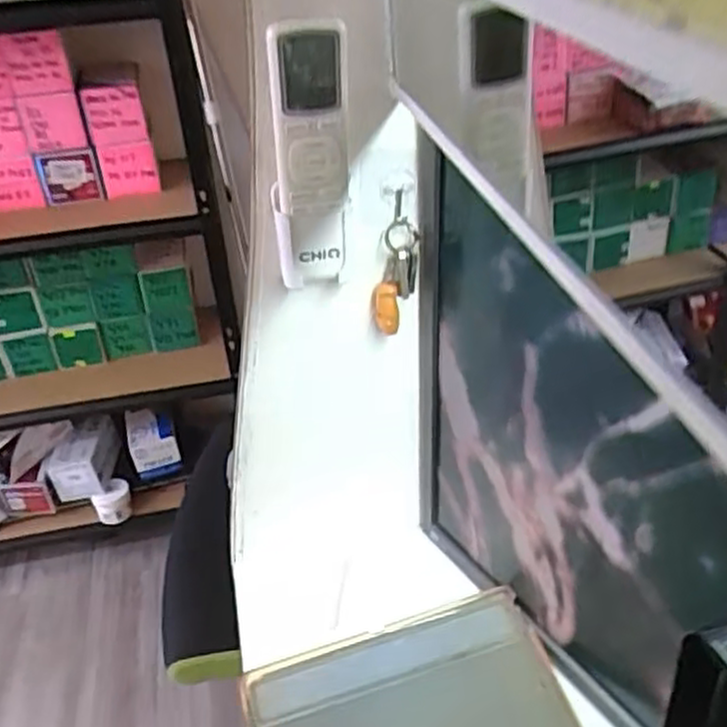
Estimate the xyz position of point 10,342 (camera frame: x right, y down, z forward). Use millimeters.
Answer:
(-660, -40, 1407)

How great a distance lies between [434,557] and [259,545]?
0.18 metres

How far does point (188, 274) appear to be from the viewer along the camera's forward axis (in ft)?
4.66

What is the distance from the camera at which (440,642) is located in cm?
62.6

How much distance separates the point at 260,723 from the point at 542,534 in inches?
10.51

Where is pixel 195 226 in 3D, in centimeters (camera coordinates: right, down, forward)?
(-28.7, -23.4, 128.4)

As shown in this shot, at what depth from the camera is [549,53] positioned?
4.401 feet

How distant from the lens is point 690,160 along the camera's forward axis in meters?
1.45

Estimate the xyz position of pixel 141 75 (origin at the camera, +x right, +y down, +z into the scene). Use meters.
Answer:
(-0.359, -0.466, 1.218)

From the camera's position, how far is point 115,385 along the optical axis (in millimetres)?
1460

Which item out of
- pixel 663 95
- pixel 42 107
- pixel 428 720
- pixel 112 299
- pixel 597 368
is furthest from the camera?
pixel 112 299

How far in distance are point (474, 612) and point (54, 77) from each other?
3.196 feet

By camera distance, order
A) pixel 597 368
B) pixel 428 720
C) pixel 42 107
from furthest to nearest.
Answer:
pixel 42 107
pixel 428 720
pixel 597 368

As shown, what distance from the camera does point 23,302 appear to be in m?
1.39

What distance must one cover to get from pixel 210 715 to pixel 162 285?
0.80 m

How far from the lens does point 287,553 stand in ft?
2.38

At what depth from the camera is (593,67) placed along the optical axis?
137.5 cm

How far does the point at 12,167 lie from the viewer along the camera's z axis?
1204 mm

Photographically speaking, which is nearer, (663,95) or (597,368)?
(597,368)

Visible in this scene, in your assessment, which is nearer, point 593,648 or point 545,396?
point 545,396

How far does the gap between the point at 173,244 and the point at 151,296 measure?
18.3cm

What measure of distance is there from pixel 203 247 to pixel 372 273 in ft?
2.73

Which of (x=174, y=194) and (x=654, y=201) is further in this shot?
(x=654, y=201)
